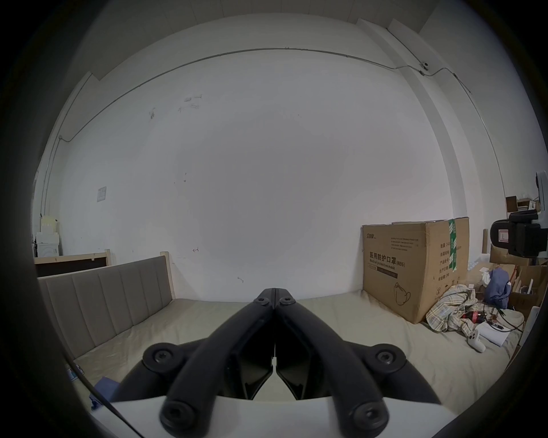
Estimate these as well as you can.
Say the depth of the spot at pixel x=221, y=149. Use inches. Reply in plain English.
Roughly 45.2 inches.
Identify whichever of the spot at pixel x=393, y=321 and the spot at pixel x=176, y=326 lies farther from the camera. Reply in plain English.
the spot at pixel x=176, y=326
how far away is the spot at pixel x=278, y=88 from the camera in this shot
Use inches. Reply in plain English.
Estimated at 46.3 inches.
At what distance from the camera does the spot at pixel x=280, y=248 appear? Use inches. Reply in plain English.
The camera is 43.4 inches from the spot at pixel x=280, y=248.
From where this photo was taken, how far away is the spot at pixel x=399, y=173? Use inches. Reply in plain English.
Looks like 44.3 inches.
Distance from the spot at pixel x=176, y=326 to the spot at pixel x=280, y=248? Use inches. Reply in plain English.
Just about 32.7 inches.
How far back from the lens is the spot at pixel x=181, y=290? Use inches. Reply in plain English.
That's 42.5 inches.
